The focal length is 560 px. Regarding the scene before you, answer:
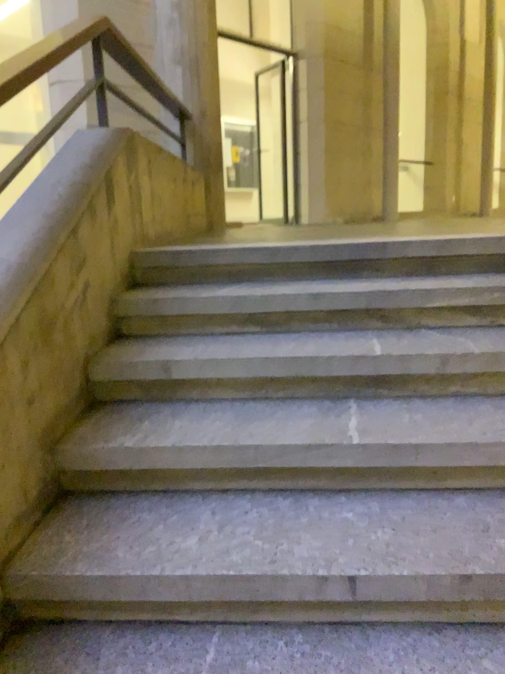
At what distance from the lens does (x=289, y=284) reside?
2203 mm

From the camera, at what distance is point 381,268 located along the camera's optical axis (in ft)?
7.60

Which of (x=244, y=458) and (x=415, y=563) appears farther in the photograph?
(x=244, y=458)

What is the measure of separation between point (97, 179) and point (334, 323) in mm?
998

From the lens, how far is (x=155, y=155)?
2871 mm

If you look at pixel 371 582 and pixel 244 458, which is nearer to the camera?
pixel 371 582

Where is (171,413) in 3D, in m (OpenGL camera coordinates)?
(-0.24, -0.25, -1.72)

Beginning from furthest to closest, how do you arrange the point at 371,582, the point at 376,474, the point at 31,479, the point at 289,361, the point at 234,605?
the point at 289,361
the point at 376,474
the point at 31,479
the point at 234,605
the point at 371,582

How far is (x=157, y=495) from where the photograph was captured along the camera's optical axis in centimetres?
152

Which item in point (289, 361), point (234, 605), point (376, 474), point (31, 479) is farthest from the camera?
point (289, 361)

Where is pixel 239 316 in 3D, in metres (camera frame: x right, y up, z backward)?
(-0.04, 0.05, -2.06)

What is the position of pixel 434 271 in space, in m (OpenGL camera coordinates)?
(0.74, 0.24, -2.29)

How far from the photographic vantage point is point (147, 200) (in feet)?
8.81

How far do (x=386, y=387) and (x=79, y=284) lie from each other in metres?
1.03

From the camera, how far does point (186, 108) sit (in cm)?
466

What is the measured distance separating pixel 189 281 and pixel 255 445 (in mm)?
955

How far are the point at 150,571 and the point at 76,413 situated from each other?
2.08 ft

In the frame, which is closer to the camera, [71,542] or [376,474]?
[71,542]

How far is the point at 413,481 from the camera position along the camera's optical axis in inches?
59.3

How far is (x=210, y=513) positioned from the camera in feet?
4.67

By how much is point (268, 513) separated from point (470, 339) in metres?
0.85

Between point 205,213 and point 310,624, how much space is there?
367 centimetres

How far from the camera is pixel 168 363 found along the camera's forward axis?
5.88 ft
